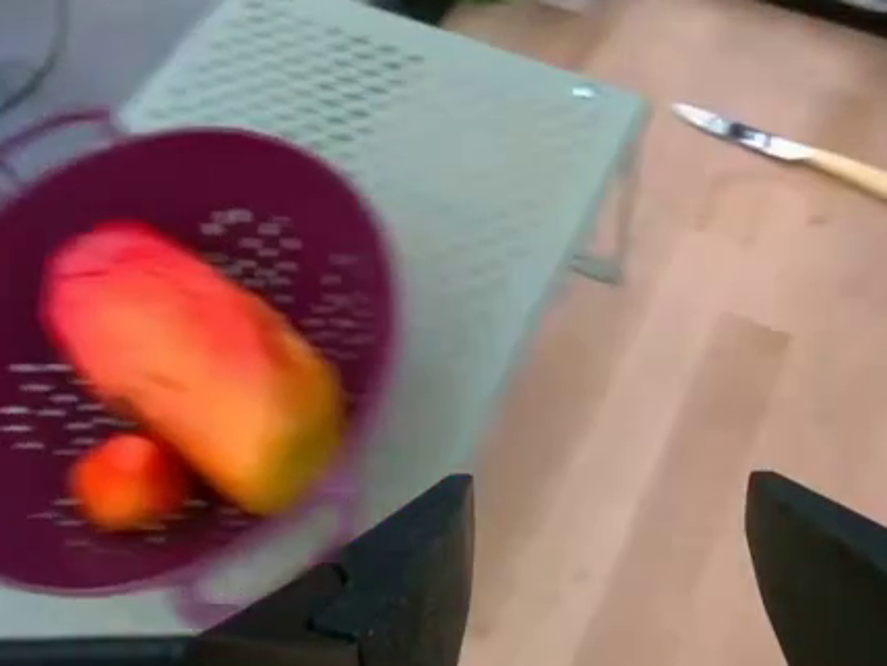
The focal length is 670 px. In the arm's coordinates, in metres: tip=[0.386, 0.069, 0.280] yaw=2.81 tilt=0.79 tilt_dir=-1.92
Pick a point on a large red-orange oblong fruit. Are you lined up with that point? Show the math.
Large red-orange oblong fruit: at (195, 369)
Where the gripper would land if lowered vertically: (561, 635)
Error right in the picture ≈ -0.111 m
Error up in the picture ≈ 0.057 m
Picture right, in the arm's axes = (cos(yaw), sin(yaw)) = (cos(2.81), sin(2.81)) = (-0.946, 0.326)
Picture up, in the arm's axes = (-sin(yaw), cos(yaw)) = (-0.326, -0.946)
Move = error right × picture right + error up × picture up = -0.111 × (-0.946, 0.326) + 0.057 × (-0.326, -0.946) = (0.086, -0.090) m
Goal = tip + move = (0.386, 0.069) + (0.086, -0.090) = (0.472, -0.021) m
Length of the move = √(0.086² + (-0.090)²) = 0.124 m
Lined up (within 0.02 m)? 0.124 ≥ 0.02, so no
